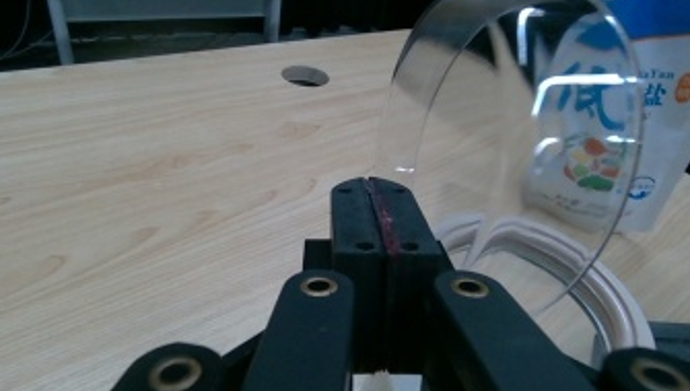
pixel of the bag: 678,77
depth at the spot at pixel 204,9: 60.6 inches
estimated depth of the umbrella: not visible
